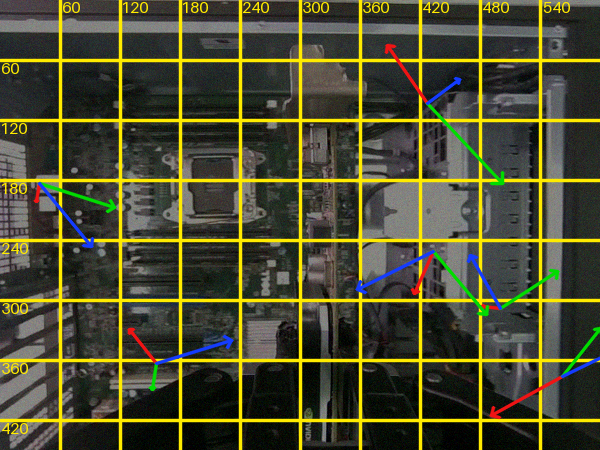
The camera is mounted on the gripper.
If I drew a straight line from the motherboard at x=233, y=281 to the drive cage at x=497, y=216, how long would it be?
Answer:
Roughly 25.1 centimetres.
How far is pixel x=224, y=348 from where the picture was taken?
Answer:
Roughly 38.0 centimetres.
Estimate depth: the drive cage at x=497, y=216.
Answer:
Roughly 30.4 centimetres.
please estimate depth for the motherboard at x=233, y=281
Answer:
Roughly 37.8 centimetres.
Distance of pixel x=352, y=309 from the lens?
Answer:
Roughly 38.4 centimetres.
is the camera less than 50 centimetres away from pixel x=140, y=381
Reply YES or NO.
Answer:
YES.
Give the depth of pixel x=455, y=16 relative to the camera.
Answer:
Roughly 23.0 centimetres.
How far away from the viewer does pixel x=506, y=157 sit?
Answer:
Roughly 30.2 centimetres.
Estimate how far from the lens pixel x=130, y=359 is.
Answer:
Roughly 37.6 centimetres.
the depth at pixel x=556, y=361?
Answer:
Roughly 24.1 centimetres.
